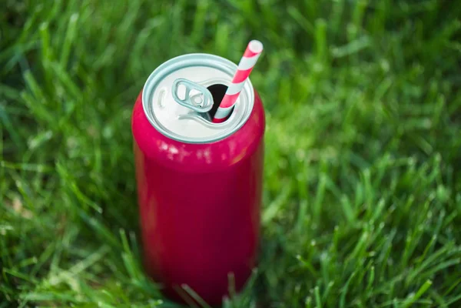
### What's the camera depth reading for the spot at 273,194? Answer in cm.
approx. 63.8 centimeters

### camera to the can lid at 193,98 distance pls
Answer in cm.
approx. 48.6 centimeters

### What's the depth of the pull tab at 194,99 in this frame? Answer in cm.
approx. 48.7 centimeters

### What's the camera depth reading for the aluminum can at 198,179? Answer in cm.
approx. 48.9 centimeters

### So how far is the aluminum can at 198,179 from the pull tab at 194,99? Answer in cm.
approx. 3.9 centimeters

